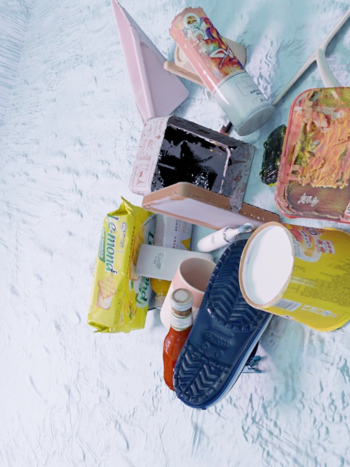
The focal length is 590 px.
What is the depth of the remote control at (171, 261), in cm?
101.5
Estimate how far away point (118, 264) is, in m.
1.038
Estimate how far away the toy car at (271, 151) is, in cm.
89.9
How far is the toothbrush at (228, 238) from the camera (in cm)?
92.2
